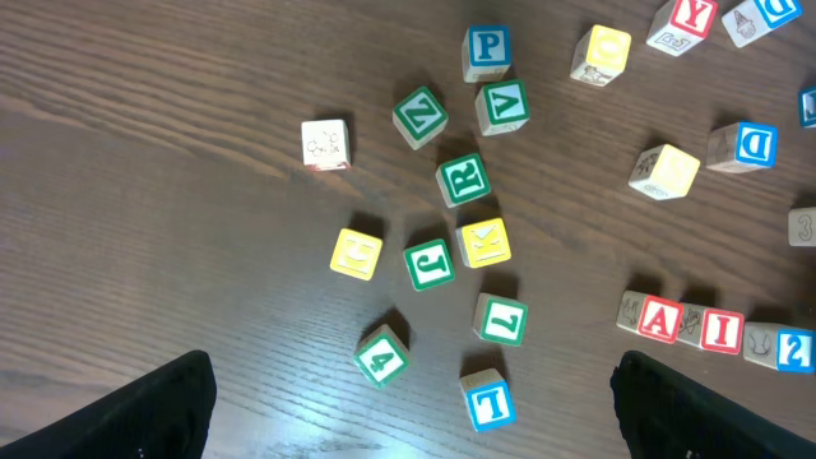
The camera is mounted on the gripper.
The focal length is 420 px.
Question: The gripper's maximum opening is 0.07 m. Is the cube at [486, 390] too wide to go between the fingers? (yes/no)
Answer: No.

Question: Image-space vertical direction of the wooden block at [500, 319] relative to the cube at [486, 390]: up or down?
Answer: Up.

